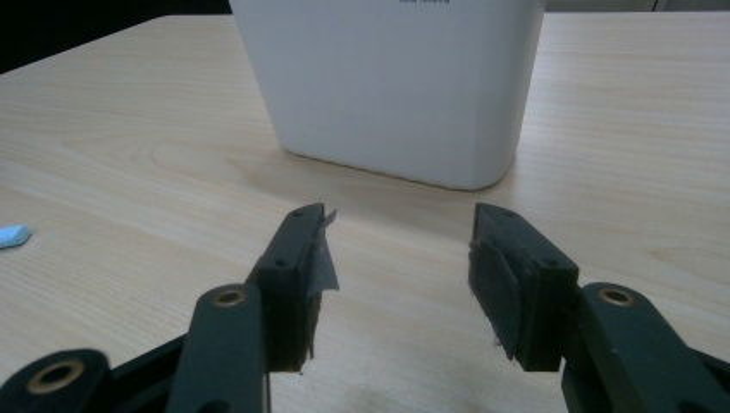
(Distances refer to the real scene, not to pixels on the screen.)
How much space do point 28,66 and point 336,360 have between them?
1.874 ft

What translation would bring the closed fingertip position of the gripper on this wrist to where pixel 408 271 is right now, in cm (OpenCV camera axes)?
(1.0, 2.1, 4.6)

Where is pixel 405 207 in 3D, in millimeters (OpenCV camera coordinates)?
(20, 1, 189)

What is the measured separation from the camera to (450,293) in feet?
0.49

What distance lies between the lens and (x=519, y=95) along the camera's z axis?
0.16 m

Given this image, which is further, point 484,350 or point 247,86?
point 247,86

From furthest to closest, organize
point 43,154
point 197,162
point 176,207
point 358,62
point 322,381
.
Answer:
point 43,154 > point 197,162 > point 176,207 > point 358,62 > point 322,381

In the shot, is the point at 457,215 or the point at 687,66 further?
the point at 687,66

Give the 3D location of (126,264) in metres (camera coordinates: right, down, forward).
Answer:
(-0.116, 0.028, 0.182)

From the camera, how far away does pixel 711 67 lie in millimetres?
265

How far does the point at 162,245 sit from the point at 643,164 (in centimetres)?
25.1

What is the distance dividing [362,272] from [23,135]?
1.097ft

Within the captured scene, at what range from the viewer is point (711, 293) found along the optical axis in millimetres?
132

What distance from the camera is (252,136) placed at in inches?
10.36

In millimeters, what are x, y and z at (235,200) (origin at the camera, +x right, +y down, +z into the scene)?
(-73, -3, 210)

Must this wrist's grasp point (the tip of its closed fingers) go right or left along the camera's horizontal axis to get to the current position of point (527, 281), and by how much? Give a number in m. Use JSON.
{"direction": "right", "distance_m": 0.023}

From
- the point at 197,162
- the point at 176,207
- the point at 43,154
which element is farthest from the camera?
the point at 43,154

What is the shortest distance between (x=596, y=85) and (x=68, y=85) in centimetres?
49.9

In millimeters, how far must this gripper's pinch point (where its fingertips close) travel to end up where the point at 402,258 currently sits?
54

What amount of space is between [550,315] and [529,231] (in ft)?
0.06

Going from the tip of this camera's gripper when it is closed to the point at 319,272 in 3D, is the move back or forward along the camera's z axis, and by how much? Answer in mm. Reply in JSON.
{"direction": "back", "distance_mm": 27}

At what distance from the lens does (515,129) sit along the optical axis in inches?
6.95

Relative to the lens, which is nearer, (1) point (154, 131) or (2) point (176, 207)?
(2) point (176, 207)

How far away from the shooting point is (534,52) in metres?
0.16

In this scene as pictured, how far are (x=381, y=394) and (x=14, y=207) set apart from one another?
10.11 inches

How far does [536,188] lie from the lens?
188mm

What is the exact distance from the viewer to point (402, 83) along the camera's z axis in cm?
16.9
